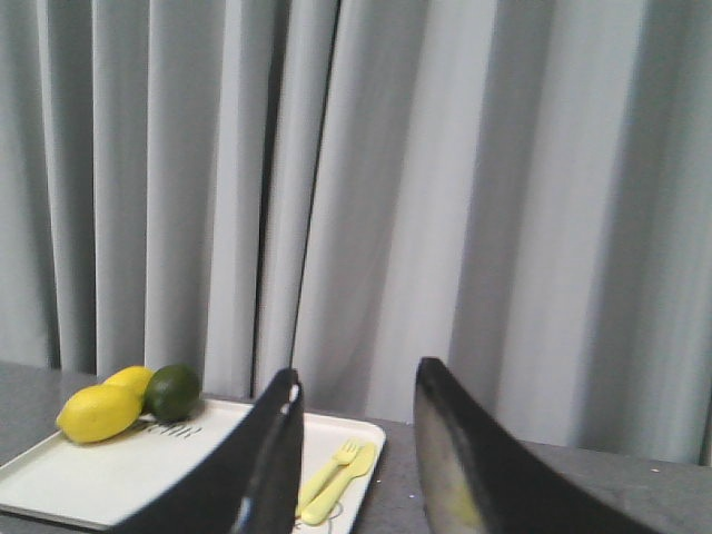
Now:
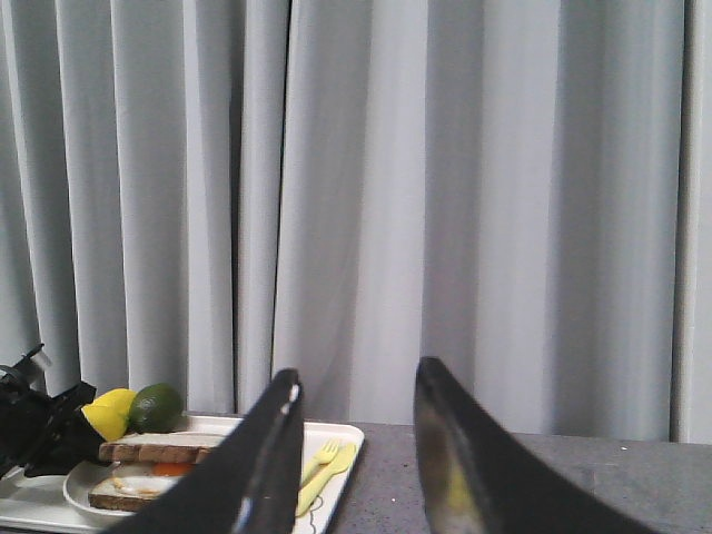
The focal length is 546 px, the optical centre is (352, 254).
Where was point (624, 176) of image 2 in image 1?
[683, 183]
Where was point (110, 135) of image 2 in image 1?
[137, 102]
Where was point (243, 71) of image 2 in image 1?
[280, 43]
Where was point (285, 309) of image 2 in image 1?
[309, 298]
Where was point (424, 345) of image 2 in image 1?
[453, 343]
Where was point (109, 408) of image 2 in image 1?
[125, 388]
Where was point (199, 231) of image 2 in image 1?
[225, 211]
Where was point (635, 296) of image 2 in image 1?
[682, 312]
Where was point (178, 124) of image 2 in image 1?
[208, 95]
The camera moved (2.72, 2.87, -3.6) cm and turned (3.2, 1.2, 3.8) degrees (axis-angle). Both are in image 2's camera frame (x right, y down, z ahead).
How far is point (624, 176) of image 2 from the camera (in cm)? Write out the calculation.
Match in image 1: (683, 183)
Lens distortion: small
With the camera's turn undone = (683, 183) rotated by (-3.2, -1.2, -3.8) degrees = (661, 194)
Disparity in x = 661 - 624 = 37 px
Pixels from centre = 661 - 352 = 309 px
Depth = (focal length * move right - pixels from centre * move ahead) / disparity = (546 * 2.72 - 309 * (-3.6)) / 37 = (1485.12 - (-1112.4)) / 37 = 2597.52 / 37 = 70.2 cm
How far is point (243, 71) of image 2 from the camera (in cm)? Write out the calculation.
Match in image 1: (280, 43)
Lens distortion: small
With the camera's turn undone = (280, 43) rotated by (-3.2, -1.2, -3.8) degrees = (257, 82)
Disparity in x = 257 - 243 = 14 px
Pixels from centre = 257 - 352 = -95 px
Depth = (focal length * move right - pixels from centre * move ahead) / disparity = (546 * 2.72 - (-95) * (-3.6)) / 14 = (1485.12 - 342) / 14 = 1143.12 / 14 = 81.7 cm
